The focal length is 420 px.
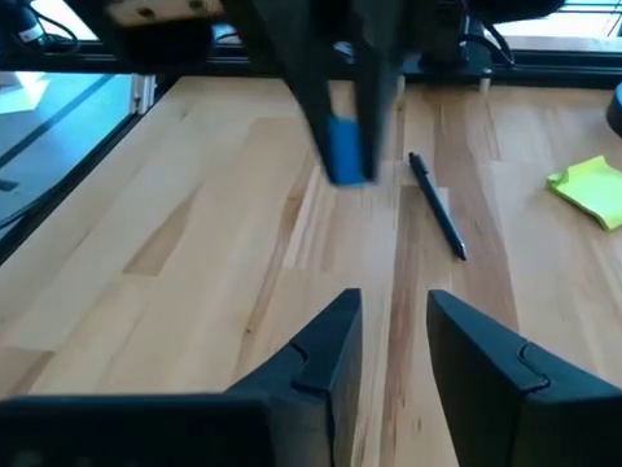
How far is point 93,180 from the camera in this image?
17.34 inches

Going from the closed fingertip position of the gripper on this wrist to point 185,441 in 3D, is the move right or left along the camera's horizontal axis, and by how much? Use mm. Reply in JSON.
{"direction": "left", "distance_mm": 34}

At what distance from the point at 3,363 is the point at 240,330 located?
15.2 centimetres

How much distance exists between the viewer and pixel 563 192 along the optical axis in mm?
355

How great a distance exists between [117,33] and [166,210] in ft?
0.808

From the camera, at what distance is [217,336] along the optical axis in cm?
29.3

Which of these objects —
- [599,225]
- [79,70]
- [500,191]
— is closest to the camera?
[599,225]

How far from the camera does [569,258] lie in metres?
0.308

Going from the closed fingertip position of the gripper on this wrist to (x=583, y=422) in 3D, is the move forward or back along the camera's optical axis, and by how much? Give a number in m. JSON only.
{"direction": "back", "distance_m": 0.065}

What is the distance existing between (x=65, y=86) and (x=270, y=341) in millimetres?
2868

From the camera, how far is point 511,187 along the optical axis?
0.375 m

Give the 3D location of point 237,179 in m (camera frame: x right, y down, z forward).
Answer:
(-0.070, -0.052, 0.421)

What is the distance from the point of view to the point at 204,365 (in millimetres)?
279

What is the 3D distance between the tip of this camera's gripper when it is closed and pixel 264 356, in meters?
0.190

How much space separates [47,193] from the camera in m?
0.428

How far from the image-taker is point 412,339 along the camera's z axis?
10.82 inches

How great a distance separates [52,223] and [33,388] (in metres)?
0.166

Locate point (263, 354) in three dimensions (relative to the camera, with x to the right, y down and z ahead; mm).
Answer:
(-30, 79, 279)

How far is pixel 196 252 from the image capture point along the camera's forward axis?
35.5 centimetres

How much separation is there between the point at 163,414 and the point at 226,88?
578mm

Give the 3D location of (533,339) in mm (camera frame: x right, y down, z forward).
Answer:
(147, 70, 264)

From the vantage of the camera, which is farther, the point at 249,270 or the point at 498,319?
the point at 249,270

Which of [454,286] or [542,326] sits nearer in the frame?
[542,326]

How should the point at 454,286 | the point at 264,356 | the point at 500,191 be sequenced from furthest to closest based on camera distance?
1. the point at 500,191
2. the point at 454,286
3. the point at 264,356

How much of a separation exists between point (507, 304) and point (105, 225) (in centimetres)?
33.9

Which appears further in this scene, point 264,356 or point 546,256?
point 546,256

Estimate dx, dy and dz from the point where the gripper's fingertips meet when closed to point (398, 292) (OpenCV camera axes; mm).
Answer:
(41, 24, 197)
